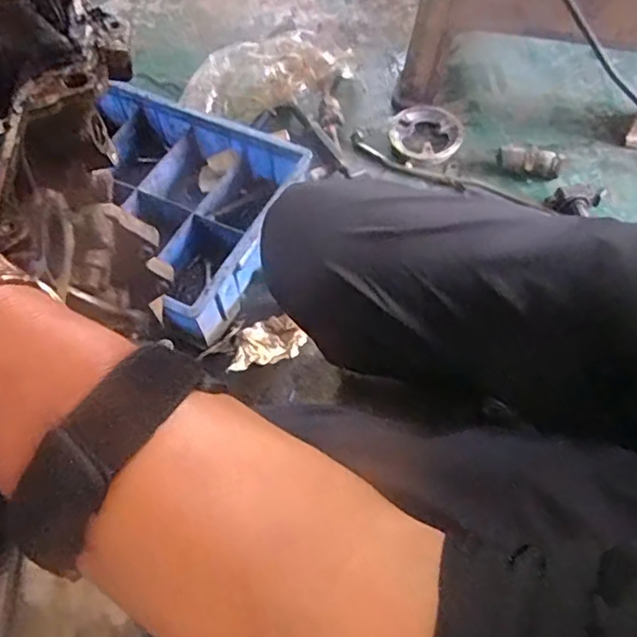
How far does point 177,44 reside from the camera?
3.985 ft

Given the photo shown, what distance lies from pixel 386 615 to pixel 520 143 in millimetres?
928

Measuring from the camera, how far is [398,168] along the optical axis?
3.103 ft

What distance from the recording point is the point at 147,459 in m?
0.152

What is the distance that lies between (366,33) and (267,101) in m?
0.305

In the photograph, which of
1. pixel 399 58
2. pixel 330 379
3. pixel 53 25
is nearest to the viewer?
pixel 53 25

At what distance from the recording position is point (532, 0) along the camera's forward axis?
32.13 inches

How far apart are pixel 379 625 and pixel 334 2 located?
1.301 m

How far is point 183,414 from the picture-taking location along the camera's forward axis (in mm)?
165

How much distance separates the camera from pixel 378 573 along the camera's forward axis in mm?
145

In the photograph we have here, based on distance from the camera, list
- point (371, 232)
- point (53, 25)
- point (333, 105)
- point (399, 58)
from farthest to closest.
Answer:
point (399, 58), point (333, 105), point (371, 232), point (53, 25)

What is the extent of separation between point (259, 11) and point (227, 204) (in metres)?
0.569

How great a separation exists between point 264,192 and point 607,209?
20.13 inches

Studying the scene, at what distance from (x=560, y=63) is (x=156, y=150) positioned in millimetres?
719

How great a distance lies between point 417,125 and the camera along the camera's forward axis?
38.86 inches

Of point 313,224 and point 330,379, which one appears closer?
point 313,224

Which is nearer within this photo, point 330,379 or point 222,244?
point 330,379

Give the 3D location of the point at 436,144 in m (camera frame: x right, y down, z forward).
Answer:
(0.191, -0.281, 0.957)

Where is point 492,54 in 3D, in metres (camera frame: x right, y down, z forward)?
(0.304, -0.462, 1.041)

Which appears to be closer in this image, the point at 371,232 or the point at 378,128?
the point at 371,232

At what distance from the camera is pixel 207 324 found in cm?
81.7

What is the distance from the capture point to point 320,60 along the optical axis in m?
1.001

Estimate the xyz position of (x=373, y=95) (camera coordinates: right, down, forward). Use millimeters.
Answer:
(97, -396, 1054)
